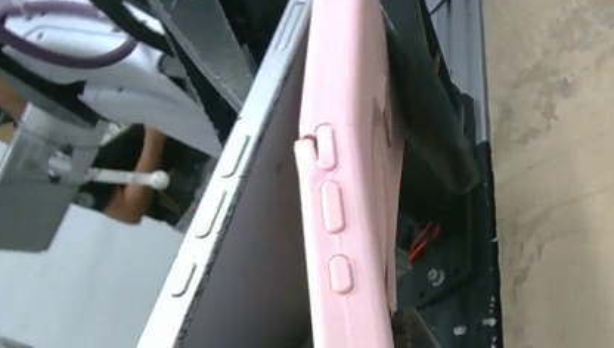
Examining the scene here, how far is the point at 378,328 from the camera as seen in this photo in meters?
0.091

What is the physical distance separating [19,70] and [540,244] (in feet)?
1.443

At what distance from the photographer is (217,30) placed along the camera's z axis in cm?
21.7

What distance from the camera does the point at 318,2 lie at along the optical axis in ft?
0.448

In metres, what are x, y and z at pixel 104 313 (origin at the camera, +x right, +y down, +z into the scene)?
(-0.881, 0.614, 2.857)

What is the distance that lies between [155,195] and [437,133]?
1748mm

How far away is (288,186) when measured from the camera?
0.418ft

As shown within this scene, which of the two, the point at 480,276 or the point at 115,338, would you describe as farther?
the point at 115,338

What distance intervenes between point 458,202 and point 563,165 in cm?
9.6

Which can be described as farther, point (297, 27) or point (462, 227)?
point (462, 227)

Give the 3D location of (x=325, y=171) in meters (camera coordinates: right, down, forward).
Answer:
(0.003, 0.000, 0.106)

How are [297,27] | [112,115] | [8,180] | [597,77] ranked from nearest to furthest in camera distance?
1. [297,27]
2. [597,77]
3. [112,115]
4. [8,180]

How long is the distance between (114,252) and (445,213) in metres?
2.741

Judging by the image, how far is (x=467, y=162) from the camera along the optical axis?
0.182 m

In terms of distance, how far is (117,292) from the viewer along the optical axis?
2.938m

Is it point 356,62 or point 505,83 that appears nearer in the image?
point 356,62

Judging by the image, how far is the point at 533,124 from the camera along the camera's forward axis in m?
0.471

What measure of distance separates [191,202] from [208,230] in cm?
172.6

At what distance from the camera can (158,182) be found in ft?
5.863

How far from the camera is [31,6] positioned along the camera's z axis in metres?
0.507

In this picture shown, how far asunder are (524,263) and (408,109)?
0.254 metres

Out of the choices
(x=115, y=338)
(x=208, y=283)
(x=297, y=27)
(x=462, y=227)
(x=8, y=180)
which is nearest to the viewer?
(x=208, y=283)

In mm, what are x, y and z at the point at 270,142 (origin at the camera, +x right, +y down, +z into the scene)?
(-7, -6, 127)
